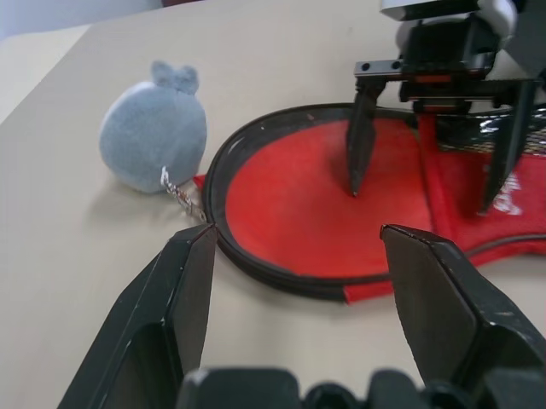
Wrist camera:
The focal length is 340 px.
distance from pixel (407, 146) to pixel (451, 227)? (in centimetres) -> About 7.9 cm
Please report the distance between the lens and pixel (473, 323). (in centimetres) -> About 6.1 cm
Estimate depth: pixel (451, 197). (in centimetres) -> About 21.7 cm
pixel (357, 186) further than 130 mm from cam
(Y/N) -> Y
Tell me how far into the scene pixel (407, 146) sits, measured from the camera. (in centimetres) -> About 25.5 cm
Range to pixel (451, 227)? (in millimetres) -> About 202 mm
